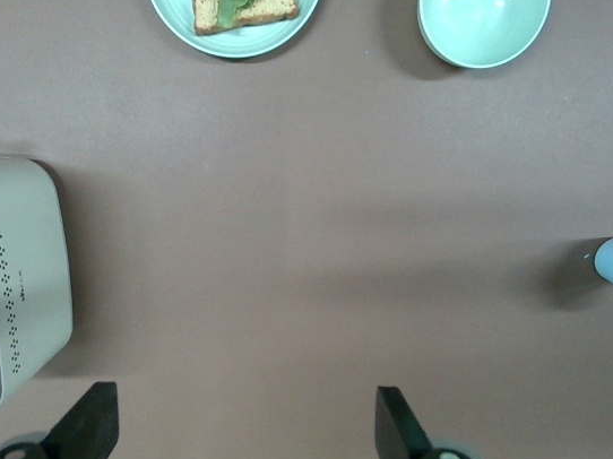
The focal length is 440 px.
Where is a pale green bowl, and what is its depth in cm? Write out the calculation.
Position in the image: (481, 16)
Endpoints: (419, 18), (545, 18)
Apparent size = 545 - 419 = 126 px
Actual size ≈ 13.1 cm
Distance = focal length × actual size / apparent size = 440 × 13.1 / 126 = 45.7 cm
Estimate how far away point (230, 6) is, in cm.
47.1
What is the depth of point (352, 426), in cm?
60.7
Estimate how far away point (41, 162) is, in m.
0.532
